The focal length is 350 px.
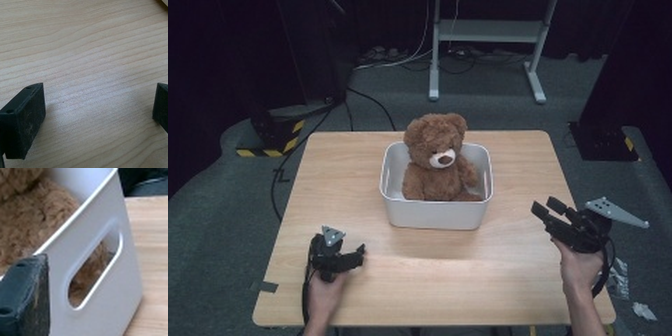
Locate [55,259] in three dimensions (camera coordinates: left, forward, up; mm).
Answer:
(17, 220, -5)

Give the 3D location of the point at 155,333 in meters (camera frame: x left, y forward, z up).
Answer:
(-0.067, 0.323, -0.077)

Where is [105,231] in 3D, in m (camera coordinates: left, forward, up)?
(-0.017, 0.269, 0.015)

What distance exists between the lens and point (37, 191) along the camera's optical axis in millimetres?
323

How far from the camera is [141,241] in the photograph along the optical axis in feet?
1.501

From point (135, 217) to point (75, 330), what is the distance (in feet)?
0.972

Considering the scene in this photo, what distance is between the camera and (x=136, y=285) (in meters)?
0.331

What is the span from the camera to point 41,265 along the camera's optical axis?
0.100 meters

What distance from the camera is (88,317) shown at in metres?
0.259

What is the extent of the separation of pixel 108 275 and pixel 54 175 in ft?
0.410

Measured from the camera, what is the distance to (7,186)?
0.307m

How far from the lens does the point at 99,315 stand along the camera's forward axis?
0.273 meters

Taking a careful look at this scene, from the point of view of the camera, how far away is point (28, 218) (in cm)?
31.8

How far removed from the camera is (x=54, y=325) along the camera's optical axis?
23.1 cm

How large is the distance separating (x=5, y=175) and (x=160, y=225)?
0.248 metres

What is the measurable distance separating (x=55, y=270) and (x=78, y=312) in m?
0.043
